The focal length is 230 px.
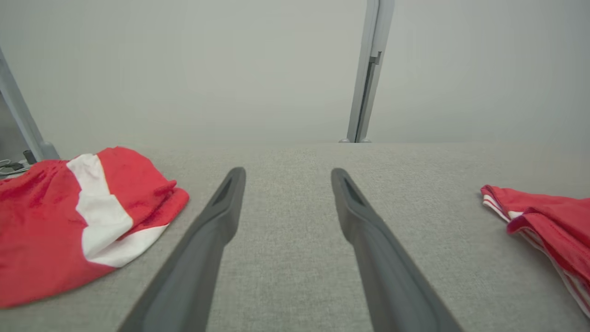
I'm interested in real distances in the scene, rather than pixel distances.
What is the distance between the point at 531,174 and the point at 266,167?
0.405 meters

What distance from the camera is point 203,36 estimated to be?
1.847ft

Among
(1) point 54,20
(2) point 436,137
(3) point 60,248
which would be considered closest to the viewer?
(3) point 60,248

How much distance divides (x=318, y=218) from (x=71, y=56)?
771 mm

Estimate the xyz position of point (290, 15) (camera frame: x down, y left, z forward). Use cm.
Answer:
(-35.8, 1.0, 55.1)

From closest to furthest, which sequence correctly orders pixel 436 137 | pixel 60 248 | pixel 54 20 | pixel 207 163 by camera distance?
pixel 60 248, pixel 207 163, pixel 54 20, pixel 436 137

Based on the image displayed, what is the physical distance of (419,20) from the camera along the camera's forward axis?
57.2cm

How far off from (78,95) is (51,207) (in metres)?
0.570

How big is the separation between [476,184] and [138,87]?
78.9 centimetres

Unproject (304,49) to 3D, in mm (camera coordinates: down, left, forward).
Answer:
(-291, -28, 592)

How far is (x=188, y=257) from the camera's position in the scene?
0.204ft

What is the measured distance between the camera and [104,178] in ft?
0.799

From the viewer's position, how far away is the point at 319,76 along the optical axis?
628 mm

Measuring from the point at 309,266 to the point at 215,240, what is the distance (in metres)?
0.142

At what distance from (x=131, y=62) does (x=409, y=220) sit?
28.69 inches

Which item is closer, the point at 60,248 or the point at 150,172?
the point at 60,248

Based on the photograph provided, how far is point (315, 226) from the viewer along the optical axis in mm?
230

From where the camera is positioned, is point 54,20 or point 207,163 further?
point 54,20

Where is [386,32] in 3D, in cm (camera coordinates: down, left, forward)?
(-33.6, -24.2, 58.3)

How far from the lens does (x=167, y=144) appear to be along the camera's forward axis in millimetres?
706

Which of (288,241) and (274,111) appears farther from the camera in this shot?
(274,111)

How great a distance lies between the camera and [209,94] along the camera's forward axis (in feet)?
2.090

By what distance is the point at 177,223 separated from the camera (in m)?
0.232
